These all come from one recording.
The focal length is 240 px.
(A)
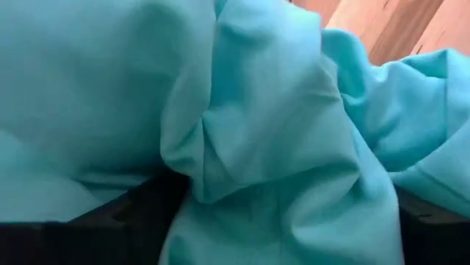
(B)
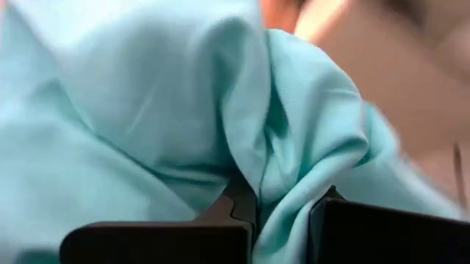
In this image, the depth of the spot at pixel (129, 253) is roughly 0.037 metres.
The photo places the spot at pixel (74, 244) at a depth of 0.037 metres.
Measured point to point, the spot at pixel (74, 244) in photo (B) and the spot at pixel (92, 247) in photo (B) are 0.003 metres apart.
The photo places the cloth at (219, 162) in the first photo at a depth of 0.071 metres.
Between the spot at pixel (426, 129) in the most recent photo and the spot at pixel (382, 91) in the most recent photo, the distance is 0.105 metres.
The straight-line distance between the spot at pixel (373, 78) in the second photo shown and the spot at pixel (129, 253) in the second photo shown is 0.357 metres.
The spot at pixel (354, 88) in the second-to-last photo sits 0.086 metres from the camera.
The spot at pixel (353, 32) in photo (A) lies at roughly 0.120 metres from the camera.
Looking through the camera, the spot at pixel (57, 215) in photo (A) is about 0.077 metres away.
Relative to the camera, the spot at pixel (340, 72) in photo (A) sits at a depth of 0.087 metres.
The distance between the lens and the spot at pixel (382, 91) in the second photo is 0.329 metres.
